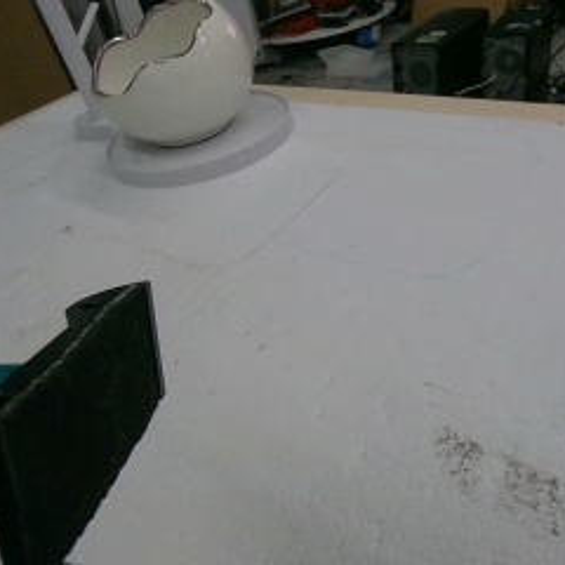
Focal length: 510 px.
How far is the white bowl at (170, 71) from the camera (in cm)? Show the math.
True size: about 12.4 cm
Edge pixels: (114, 124), (239, 31)
Apparent size = sqrt((239 - 114)^2 + (124 - 31)^2) = 156 px
Distance = focal length * true size / apparent size = 510 * 12.4 / 156 = 40.5 cm
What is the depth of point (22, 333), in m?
0.296
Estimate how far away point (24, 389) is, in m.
0.060
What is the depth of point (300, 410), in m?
0.221
